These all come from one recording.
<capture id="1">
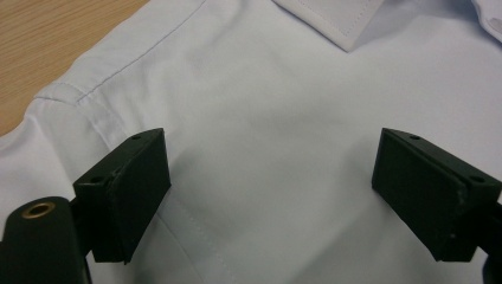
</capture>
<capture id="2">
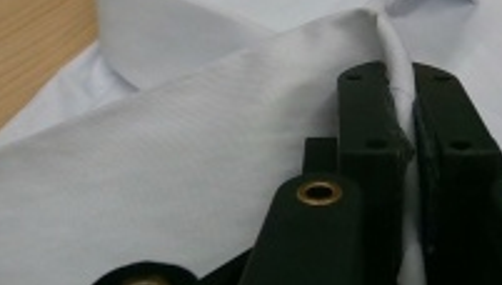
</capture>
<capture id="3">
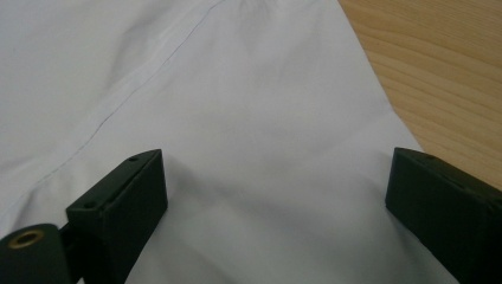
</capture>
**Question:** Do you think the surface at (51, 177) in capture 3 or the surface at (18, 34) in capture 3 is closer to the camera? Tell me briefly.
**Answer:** The surface at (51, 177) in capture 3, it seems.

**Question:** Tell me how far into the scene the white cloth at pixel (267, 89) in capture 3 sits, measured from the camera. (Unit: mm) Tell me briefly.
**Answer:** About 125mm.

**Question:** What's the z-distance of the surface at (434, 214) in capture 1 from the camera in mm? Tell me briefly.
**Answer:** About 66mm from the camera.

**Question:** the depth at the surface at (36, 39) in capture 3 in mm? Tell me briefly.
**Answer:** Maybe 139mm.

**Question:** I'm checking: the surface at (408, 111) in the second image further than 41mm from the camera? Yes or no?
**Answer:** yes

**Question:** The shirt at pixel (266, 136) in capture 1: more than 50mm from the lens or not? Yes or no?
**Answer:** yes

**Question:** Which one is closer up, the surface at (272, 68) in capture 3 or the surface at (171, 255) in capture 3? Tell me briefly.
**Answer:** The surface at (171, 255) in capture 3, I think.

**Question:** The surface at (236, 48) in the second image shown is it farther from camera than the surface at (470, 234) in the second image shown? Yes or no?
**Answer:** yes

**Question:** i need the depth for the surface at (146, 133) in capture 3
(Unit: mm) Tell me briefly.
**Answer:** Roughly 113mm from the viewpoint.

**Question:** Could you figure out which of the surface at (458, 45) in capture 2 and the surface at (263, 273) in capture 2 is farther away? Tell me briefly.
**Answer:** Farther: the surface at (458, 45) in capture 2

